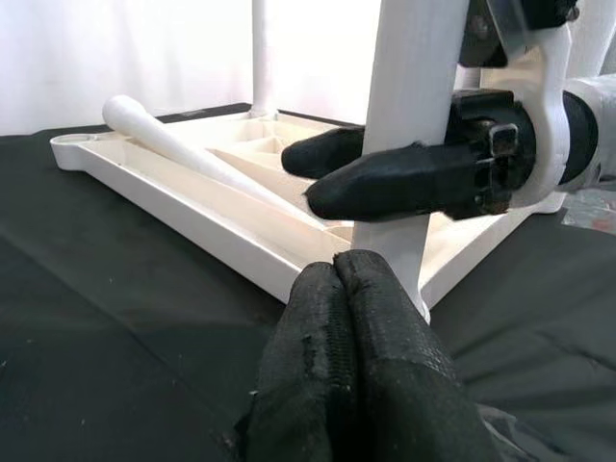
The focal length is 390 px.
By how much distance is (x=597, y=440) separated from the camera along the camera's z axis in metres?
0.210

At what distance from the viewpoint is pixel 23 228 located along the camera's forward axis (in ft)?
1.234

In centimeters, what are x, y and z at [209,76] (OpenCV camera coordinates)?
(-20.8, -31.4, 80.3)

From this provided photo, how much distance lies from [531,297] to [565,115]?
8.02 inches

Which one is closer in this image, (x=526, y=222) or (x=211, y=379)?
(x=211, y=379)

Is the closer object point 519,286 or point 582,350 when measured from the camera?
point 582,350

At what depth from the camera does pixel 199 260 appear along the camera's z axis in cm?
33.7

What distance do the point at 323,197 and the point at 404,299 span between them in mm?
81

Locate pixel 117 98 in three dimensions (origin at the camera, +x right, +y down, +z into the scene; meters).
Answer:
(-0.213, -0.145, 0.433)

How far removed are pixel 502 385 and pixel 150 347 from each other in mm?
220

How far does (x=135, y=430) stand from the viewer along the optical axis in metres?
0.201

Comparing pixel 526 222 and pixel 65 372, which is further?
pixel 526 222

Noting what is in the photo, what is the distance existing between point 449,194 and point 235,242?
0.184 meters

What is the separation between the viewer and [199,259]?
33.7 cm

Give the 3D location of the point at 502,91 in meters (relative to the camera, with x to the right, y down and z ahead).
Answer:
(0.080, -0.058, 0.164)

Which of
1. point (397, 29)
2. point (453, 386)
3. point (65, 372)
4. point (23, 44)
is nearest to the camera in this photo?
point (453, 386)

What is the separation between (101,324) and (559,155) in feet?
0.929

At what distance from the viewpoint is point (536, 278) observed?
34.5 cm

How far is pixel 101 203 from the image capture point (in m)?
0.425

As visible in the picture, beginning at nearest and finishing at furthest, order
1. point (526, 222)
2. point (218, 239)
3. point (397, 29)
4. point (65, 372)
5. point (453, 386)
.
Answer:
point (453, 386) → point (397, 29) → point (65, 372) → point (218, 239) → point (526, 222)

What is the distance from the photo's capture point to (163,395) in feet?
0.723

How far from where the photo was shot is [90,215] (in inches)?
15.87

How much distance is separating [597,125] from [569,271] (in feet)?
0.756
